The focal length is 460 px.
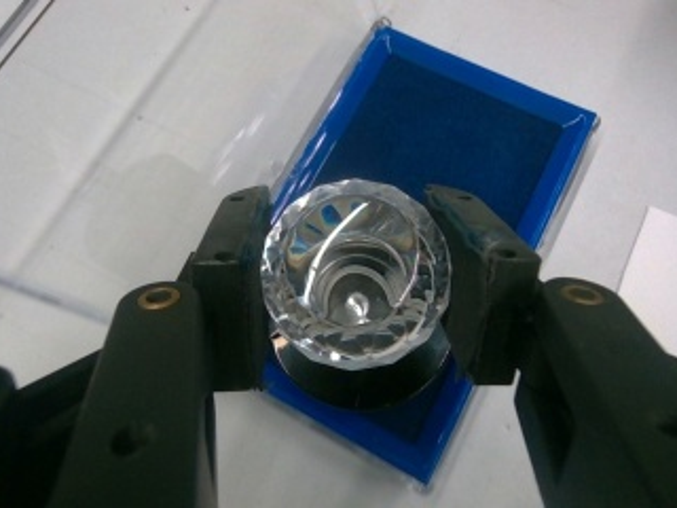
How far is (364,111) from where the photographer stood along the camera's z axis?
0.161 metres

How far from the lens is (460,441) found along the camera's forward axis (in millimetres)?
148

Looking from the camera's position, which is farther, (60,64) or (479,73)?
(60,64)

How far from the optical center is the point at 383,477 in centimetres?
14.5

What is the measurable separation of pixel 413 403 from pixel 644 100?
5.68 inches

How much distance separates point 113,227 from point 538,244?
0.150m

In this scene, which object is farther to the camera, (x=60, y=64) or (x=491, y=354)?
(x=60, y=64)

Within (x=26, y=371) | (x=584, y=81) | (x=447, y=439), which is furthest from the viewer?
(x=584, y=81)

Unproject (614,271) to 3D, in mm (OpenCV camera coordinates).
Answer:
(95, 6, 160)

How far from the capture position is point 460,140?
15.8 cm

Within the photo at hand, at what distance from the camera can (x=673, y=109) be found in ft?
0.575

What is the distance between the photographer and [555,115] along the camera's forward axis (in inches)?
6.28

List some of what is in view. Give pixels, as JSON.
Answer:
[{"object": "clear faceted knob", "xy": [356, 278]}]

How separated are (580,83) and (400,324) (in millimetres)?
143

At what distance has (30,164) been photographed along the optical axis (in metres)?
0.176

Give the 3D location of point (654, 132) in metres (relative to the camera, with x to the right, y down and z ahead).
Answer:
(0.117, -0.045, 0.173)

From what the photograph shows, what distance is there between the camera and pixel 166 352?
6.4 cm

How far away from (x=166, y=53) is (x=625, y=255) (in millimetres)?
192
